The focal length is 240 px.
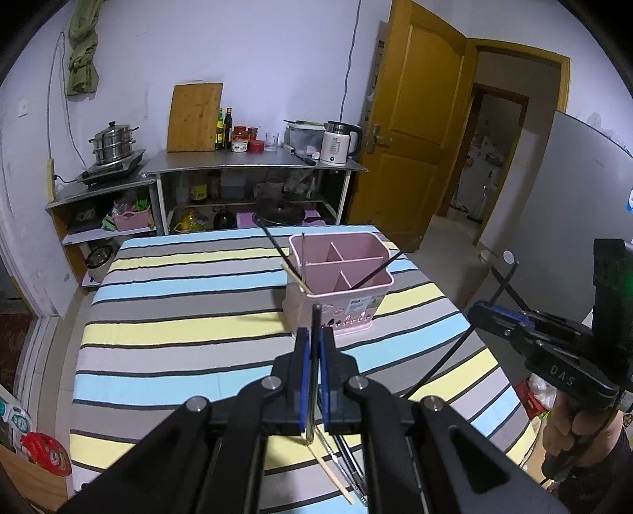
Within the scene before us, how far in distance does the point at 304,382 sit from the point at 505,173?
9.857 ft

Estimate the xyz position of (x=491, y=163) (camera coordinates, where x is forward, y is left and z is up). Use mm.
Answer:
(2768, -2795, 1693)

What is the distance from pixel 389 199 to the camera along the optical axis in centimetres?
159.0

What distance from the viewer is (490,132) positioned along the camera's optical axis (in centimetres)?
240.0

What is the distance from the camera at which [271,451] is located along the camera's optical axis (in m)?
0.231

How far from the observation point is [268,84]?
1148 mm

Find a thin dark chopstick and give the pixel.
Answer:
(315, 316)

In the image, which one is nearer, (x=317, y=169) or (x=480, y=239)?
(x=317, y=169)

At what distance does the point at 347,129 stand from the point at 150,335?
1.220m

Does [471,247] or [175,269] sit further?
[471,247]

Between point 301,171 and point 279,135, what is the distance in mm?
286

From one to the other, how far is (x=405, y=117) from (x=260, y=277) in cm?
138.0

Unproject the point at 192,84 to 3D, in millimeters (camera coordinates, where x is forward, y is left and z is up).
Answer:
(966, 704, 1088)

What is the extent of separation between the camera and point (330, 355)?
0.096 metres

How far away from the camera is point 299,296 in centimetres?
32.7

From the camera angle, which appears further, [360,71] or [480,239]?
[480,239]

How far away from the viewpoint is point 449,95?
3.745 ft

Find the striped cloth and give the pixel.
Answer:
(178,316)

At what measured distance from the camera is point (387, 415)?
6.1 centimetres
